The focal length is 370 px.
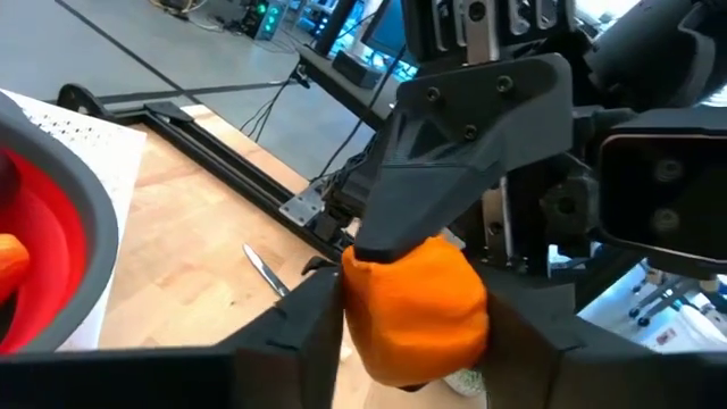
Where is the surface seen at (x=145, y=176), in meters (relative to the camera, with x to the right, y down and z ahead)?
(-0.320, -0.046, 0.530)

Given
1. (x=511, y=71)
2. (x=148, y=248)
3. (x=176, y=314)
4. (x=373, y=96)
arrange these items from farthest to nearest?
(x=373, y=96), (x=148, y=248), (x=176, y=314), (x=511, y=71)

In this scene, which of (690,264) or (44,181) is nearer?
(690,264)

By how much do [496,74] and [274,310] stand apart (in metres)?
0.098

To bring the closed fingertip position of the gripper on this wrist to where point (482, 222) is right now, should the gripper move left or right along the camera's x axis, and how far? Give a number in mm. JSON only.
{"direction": "right", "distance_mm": 40}

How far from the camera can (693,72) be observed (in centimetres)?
15.7

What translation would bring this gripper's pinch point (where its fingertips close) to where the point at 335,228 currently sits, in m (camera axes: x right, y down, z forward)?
(-0.062, 0.016, 0.506)

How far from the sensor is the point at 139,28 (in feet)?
9.878

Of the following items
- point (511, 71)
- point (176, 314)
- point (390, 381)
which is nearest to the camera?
point (390, 381)

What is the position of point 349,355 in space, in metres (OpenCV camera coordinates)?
(-0.022, 0.190, 0.474)

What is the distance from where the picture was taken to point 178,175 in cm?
57.1

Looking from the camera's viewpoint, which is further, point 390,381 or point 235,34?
point 235,34

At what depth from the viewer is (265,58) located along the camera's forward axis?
13.631 ft

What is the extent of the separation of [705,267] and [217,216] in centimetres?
54.1

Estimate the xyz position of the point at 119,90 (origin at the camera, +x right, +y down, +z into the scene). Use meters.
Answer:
(-1.504, -0.718, 2.217)

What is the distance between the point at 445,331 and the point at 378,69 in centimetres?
107.2

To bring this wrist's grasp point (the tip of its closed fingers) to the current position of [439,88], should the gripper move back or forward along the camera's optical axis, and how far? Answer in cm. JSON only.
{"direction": "forward", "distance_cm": 2.0}

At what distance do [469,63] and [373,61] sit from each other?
977mm

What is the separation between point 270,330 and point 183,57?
3599 millimetres

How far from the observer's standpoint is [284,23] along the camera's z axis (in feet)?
16.738

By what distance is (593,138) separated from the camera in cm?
14.2

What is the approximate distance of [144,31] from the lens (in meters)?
3.040

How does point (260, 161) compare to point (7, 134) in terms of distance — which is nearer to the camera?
point (7, 134)

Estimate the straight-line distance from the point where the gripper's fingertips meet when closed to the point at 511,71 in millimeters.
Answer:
72

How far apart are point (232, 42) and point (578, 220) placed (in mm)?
4538

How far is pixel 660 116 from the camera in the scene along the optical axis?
0.132 meters

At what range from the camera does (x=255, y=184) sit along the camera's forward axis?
64.7 cm
